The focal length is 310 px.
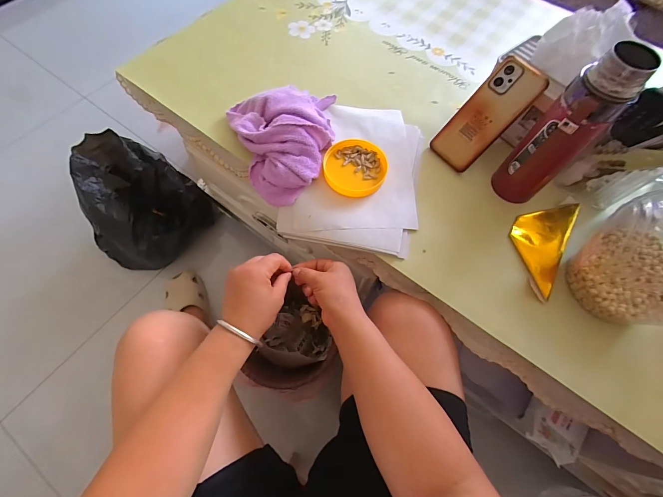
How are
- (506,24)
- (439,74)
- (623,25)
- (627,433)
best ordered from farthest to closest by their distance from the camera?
(506,24), (439,74), (623,25), (627,433)

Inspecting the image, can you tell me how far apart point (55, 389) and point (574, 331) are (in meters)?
1.147

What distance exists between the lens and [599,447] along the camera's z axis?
56.0cm

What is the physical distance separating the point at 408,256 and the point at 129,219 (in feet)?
2.515

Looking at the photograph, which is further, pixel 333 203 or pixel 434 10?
pixel 434 10

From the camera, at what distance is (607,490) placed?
25.16 inches

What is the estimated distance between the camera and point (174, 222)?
86.7 centimetres

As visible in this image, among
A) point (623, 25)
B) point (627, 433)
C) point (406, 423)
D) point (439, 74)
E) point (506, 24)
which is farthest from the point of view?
point (506, 24)

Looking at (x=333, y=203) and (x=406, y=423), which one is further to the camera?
(x=333, y=203)

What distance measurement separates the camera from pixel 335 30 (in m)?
0.652

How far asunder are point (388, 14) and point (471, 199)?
478 mm

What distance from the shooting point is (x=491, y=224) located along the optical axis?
0.467m

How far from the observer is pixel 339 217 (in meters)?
0.455

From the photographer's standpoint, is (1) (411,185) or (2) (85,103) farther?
(2) (85,103)

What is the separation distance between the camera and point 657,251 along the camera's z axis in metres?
0.386

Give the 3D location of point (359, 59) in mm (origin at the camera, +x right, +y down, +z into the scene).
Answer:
(55, -378, 617)

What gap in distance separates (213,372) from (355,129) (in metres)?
0.421

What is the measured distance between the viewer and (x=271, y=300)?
393 millimetres

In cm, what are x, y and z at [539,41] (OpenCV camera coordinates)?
(31.0, -30.8, 46.0)

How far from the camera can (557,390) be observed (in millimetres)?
393

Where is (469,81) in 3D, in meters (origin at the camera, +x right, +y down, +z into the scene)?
(0.266, -0.323, 0.596)

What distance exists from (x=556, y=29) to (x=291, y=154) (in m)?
0.419

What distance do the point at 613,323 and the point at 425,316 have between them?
23.4cm
